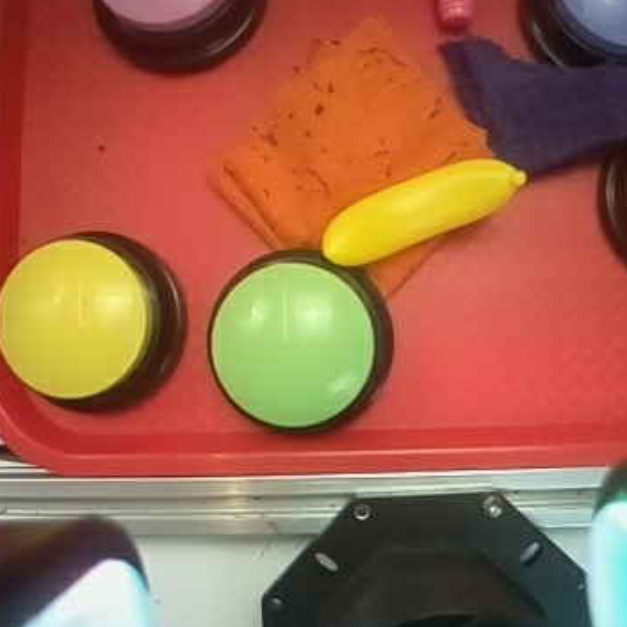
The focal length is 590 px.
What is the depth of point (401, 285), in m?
0.281
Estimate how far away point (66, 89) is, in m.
0.284
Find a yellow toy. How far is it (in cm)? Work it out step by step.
Location: (421, 212)
Edge pixels: (321, 250), (517, 169)
Apparent size = √((517 - 321)² + (250 - 169)²) = 212 px
Actual size ≈ 8.9 cm
Depth = focal length · actual size / apparent size = 590 · 8.9 / 212 = 24.8 cm
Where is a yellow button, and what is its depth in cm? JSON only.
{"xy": [75, 317], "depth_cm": 24.7}
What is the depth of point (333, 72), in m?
0.263
